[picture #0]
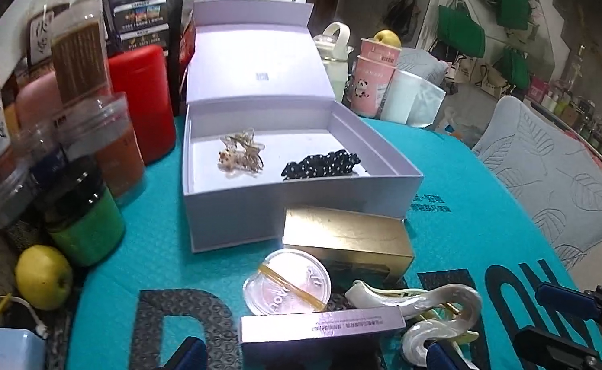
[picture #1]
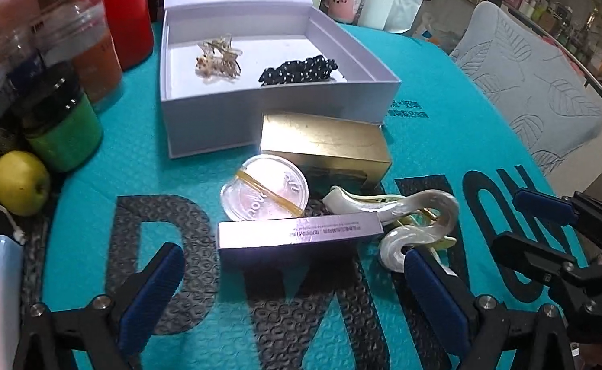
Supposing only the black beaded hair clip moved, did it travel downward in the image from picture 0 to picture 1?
no
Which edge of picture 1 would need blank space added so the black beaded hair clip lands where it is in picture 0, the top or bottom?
top
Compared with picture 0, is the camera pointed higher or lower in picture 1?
lower
